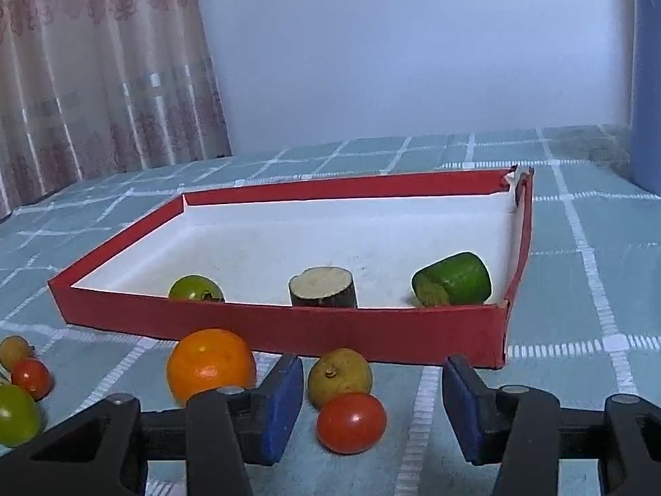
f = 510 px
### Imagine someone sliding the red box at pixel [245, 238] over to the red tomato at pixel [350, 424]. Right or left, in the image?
right

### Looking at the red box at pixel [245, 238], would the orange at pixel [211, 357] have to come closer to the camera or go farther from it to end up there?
farther

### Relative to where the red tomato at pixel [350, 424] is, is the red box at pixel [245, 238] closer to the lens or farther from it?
farther

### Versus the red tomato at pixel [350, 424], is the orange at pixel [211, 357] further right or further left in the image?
left

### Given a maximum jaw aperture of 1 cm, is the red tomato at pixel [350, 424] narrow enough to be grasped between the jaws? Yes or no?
No.

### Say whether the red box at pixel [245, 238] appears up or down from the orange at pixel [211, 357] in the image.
up

